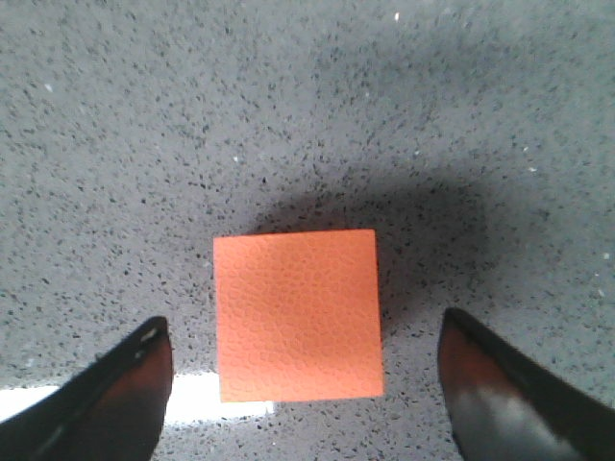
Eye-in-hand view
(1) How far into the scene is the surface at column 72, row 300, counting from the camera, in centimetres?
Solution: 22.9 centimetres, roughly.
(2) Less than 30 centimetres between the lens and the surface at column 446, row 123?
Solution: Yes.
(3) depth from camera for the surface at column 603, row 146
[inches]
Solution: Roughly 9.6 inches from the viewpoint.
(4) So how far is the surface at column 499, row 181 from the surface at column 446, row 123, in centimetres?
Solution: My estimate is 4.0 centimetres.
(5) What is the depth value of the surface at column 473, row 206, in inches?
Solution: Its depth is about 9.5 inches.
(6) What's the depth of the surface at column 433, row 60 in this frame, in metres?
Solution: About 0.245 metres from the camera.
